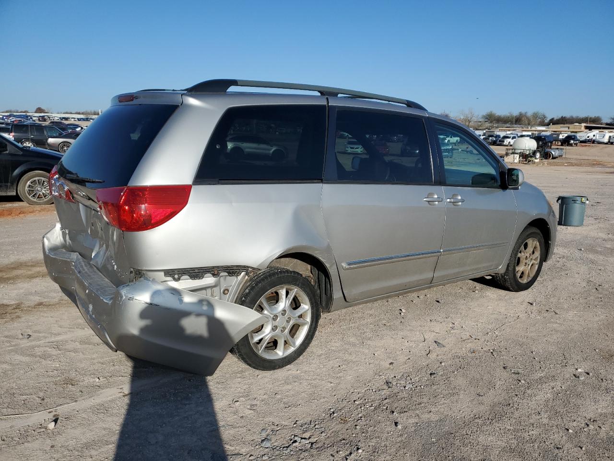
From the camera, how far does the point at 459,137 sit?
15.5 feet

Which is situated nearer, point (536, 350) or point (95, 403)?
point (95, 403)

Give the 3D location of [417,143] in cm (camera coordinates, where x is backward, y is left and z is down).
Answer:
(-431, -95, -75)

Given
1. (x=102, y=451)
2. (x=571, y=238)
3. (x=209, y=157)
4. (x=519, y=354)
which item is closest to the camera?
(x=102, y=451)

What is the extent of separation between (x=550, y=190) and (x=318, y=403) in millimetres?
15655

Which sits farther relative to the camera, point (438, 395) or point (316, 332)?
point (316, 332)

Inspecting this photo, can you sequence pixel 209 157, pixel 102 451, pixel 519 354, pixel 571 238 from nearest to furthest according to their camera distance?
pixel 102 451 < pixel 209 157 < pixel 519 354 < pixel 571 238

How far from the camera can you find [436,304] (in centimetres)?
504

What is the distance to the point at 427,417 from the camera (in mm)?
3035

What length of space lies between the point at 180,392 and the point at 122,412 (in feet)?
1.25

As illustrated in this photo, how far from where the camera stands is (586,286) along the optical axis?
18.9 ft

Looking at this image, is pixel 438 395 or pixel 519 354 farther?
pixel 519 354

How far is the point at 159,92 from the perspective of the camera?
131 inches

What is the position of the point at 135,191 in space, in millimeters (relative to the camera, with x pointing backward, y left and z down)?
(-2838, 977, -223)

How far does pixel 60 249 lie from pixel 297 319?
6.26 ft

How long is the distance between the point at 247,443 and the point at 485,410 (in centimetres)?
150

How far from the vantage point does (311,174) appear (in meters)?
3.56

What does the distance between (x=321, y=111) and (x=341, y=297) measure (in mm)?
1418

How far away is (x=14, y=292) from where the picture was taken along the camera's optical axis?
16.2 ft

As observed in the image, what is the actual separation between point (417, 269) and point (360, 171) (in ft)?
3.46

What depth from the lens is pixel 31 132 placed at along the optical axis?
27141mm

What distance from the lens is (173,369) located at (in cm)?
336

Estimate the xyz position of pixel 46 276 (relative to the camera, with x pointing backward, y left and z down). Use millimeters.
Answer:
(-5441, 2842, 500)
